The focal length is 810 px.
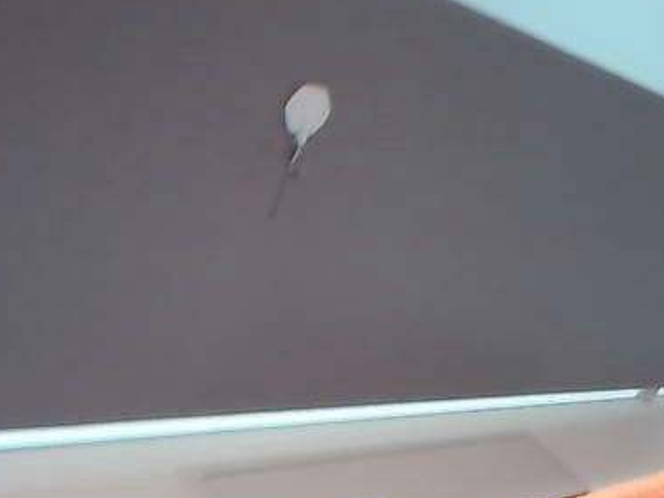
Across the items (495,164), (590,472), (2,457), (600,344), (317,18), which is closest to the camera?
(317,18)

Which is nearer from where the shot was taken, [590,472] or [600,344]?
[590,472]

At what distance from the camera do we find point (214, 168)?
1.503ft

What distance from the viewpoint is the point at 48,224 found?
42.0 centimetres

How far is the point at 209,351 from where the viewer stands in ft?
1.74

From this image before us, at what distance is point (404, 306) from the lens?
621mm

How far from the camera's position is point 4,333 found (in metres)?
0.44

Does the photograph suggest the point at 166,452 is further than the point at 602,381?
No

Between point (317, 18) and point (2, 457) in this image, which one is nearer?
point (317, 18)

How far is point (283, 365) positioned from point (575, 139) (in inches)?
11.33

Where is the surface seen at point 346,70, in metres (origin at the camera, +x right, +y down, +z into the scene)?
(0.008, -0.105, 0.474)

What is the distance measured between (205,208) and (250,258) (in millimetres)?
52

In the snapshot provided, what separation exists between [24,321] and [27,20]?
16.2 centimetres

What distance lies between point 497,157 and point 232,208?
0.22 meters

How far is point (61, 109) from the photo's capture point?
393 mm

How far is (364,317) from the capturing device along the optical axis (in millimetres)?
599

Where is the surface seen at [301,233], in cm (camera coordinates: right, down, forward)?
(-1.9, -1.0, 52.0)

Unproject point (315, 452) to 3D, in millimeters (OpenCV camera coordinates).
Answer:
(-12, 154, 609)

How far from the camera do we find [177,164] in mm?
443

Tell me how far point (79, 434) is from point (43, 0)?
27.4cm

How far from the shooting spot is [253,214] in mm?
491

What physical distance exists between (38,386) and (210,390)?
11.9 cm

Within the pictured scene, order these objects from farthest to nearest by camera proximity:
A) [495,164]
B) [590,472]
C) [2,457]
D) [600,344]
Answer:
1. [600,344]
2. [590,472]
3. [495,164]
4. [2,457]
